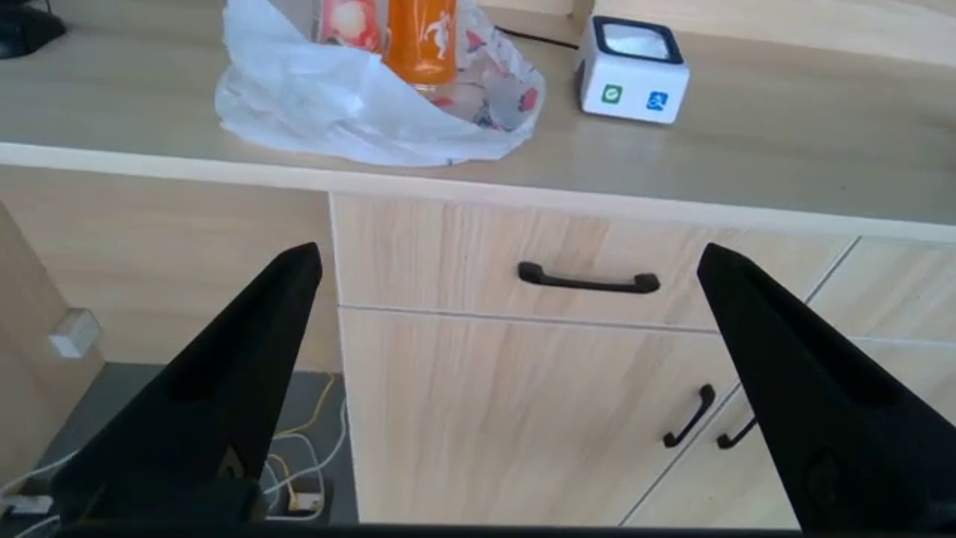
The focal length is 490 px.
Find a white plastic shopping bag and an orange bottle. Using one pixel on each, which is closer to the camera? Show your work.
White plastic shopping bag: pixel (314, 97), depth ≈ 30.3 cm
Orange bottle: pixel (413, 54), depth ≈ 44.0 cm
Compare the depths: 30.3 < 44.0
Answer: white plastic shopping bag
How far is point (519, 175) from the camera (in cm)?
39.3
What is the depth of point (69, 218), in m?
0.93
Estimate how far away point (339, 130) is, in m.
0.33
